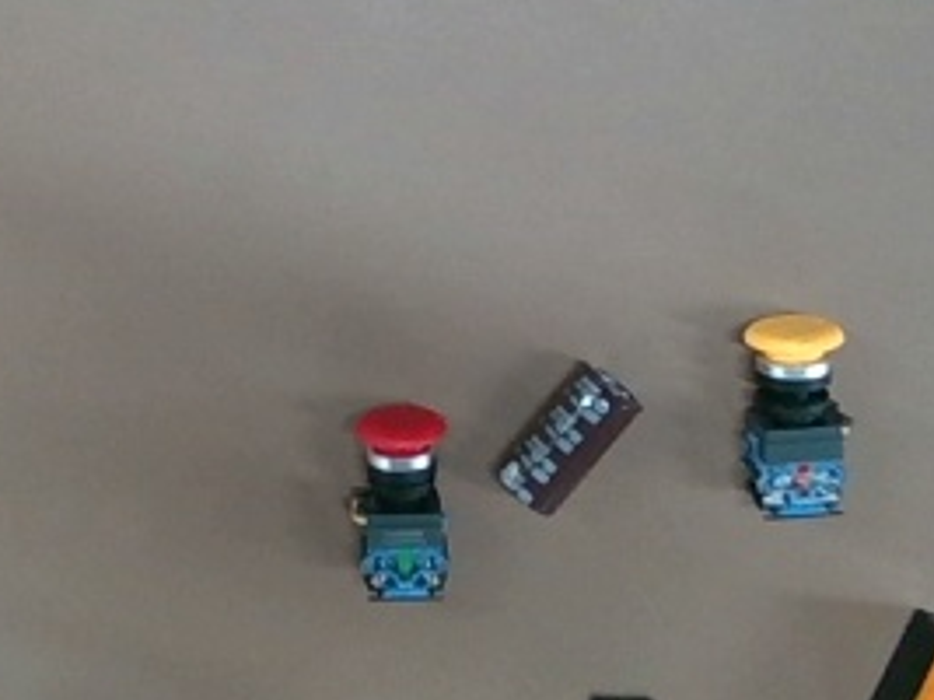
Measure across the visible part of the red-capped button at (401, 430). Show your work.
True span ≈ 3.6 cm
Edge pixels: (358, 430), (446, 430)
Apparent span = 446 − 358 = 88 px
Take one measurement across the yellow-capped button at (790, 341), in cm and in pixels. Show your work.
True span ≈ 3.9 cm
Edge pixels: (743, 341), (844, 341)
Apparent span = 844 − 743 = 101 px
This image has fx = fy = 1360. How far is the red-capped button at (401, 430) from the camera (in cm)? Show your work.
Distance from the camera = focal length × true span ÷ apparent span = 1360 × 3.6 ÷ 88 = 55.6 cm
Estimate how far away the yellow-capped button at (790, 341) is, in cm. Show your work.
Distance from the camera = focal length × true span ÷ apparent span = 1360 × 3.9 ÷ 101 = 52.5 cm
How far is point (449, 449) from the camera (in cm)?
58.7
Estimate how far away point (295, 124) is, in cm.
56.5
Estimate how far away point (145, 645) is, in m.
0.611
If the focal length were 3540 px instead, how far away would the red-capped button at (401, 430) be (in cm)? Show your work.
Distance from the camera = focal length × true span ÷ apparent span = 3540 × 3.6 ÷ 88 = 144.8 cm
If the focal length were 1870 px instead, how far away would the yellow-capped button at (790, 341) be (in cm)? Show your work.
Distance from the camera = focal length × true span ÷ apparent span = 1870 × 3.9 ÷ 101 = 72.2 cm
